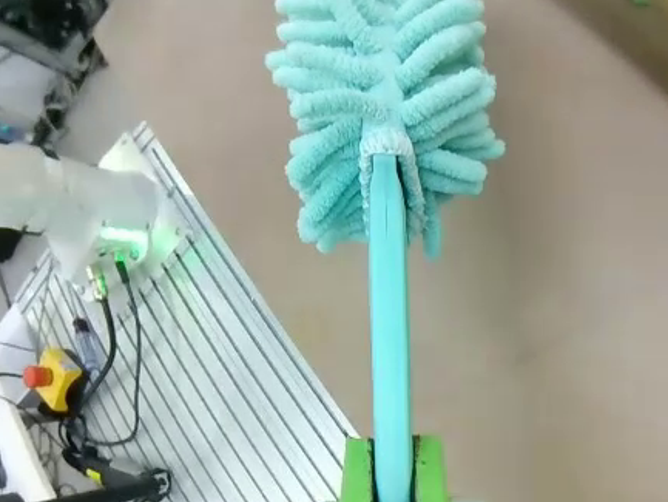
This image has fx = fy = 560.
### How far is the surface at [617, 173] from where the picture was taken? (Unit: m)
0.428 m

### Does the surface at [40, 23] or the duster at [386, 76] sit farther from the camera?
the surface at [40, 23]

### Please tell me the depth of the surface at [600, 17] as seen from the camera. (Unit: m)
0.453 m

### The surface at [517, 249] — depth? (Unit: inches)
18.0 in

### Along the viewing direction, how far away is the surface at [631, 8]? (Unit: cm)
44.1 cm

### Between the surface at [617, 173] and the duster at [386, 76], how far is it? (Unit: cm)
37.0 cm

